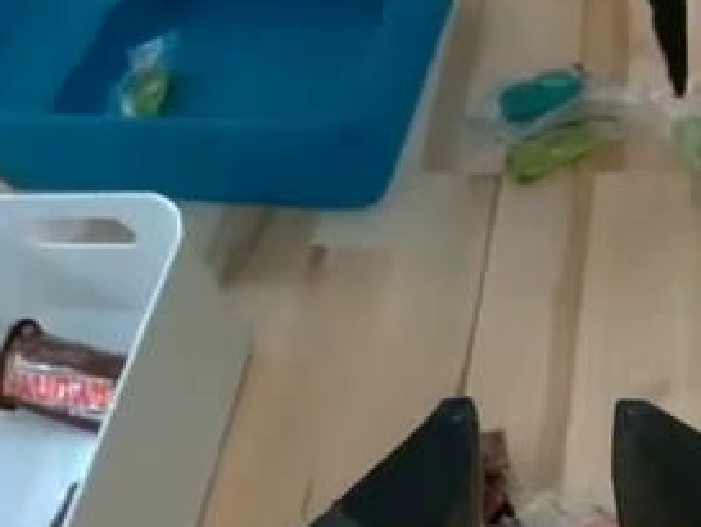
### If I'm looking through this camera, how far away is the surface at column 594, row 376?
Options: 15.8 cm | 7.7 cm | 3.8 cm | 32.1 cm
32.1 cm

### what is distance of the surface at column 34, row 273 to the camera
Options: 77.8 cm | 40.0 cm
40.0 cm

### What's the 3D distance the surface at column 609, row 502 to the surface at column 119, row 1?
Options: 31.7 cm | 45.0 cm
45.0 cm

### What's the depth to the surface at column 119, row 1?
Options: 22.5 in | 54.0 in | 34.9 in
22.5 in

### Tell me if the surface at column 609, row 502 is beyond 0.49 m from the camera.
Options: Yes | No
No

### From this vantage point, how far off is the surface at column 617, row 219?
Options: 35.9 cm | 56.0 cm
35.9 cm

